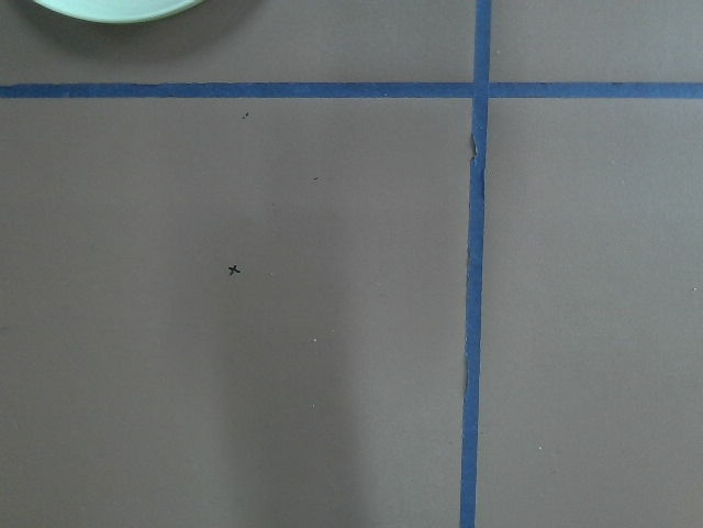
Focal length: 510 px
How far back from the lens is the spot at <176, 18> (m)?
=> 0.353 m
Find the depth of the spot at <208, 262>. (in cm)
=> 35.9 cm
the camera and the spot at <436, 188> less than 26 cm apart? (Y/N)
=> N
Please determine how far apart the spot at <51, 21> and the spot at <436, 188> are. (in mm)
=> 298 mm
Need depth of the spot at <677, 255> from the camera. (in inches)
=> 13.3 in
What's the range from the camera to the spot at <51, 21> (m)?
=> 0.360 m
